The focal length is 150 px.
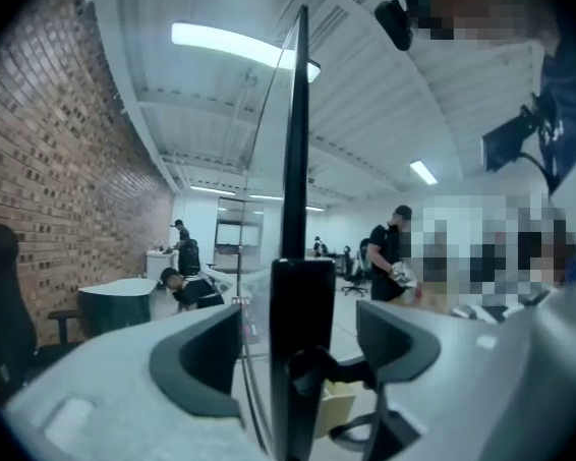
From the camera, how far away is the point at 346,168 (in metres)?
2.838

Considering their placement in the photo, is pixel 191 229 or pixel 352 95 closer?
pixel 352 95

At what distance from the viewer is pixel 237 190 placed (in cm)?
371.7

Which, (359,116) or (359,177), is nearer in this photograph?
(359,116)

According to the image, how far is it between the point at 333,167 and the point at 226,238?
2920mm

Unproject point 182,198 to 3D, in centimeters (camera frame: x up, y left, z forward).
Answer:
(74.4, 249.1, 318.2)

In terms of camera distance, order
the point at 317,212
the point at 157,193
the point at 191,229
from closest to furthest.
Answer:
the point at 157,193, the point at 191,229, the point at 317,212

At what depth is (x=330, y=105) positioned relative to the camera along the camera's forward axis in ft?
4.775

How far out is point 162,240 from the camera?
297.9 cm

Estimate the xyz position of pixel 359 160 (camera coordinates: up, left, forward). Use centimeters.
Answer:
(131.5, -133.1, 253.8)

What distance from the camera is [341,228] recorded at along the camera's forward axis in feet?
14.326

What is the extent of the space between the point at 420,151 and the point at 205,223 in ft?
15.122

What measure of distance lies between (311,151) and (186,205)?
3.002 meters

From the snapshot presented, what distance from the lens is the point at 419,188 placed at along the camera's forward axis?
2.852 meters

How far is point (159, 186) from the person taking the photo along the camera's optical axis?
2439mm

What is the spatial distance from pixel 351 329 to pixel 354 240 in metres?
2.816

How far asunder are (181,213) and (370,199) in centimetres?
484.4

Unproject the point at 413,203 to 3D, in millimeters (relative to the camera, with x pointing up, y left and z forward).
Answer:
(650, -2953, 2949)

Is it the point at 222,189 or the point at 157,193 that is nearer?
the point at 157,193

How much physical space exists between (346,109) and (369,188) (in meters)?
2.652

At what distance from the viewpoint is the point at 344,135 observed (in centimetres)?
196.2

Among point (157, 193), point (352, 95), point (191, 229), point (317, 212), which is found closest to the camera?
point (352, 95)

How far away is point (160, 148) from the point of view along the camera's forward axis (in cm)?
215.3
